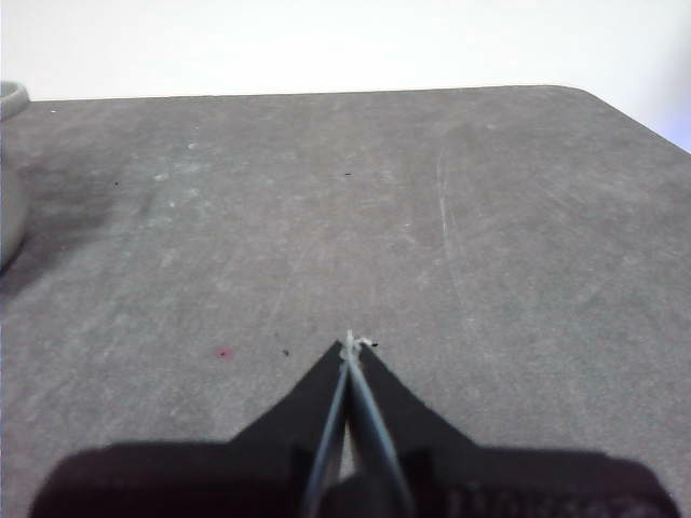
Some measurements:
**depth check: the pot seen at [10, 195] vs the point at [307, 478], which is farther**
The pot seen at [10, 195].

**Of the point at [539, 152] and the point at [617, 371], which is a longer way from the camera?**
The point at [539, 152].

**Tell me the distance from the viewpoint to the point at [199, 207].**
16.8 inches.

